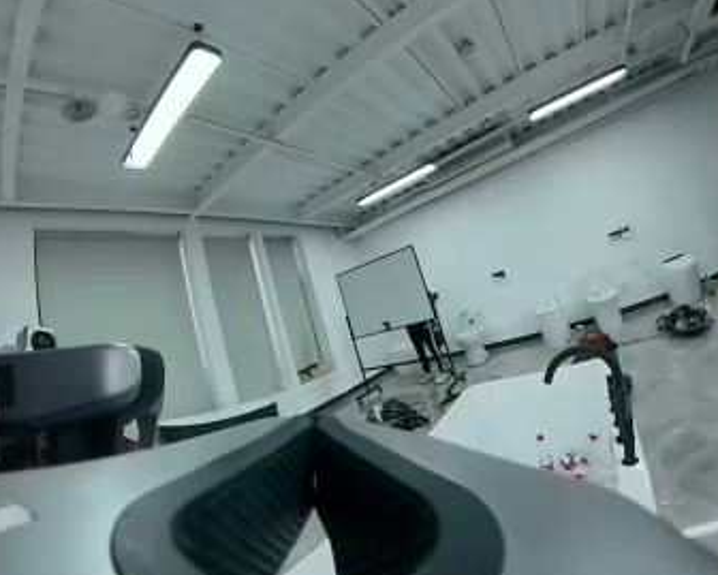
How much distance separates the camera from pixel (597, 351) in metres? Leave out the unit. 0.79
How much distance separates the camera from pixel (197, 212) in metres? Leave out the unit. 3.42
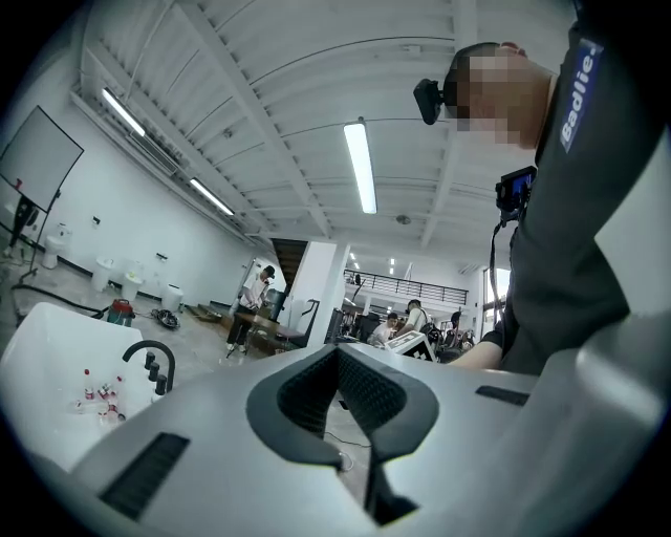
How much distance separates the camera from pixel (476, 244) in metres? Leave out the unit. 2.44
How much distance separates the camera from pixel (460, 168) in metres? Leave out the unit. 1.32
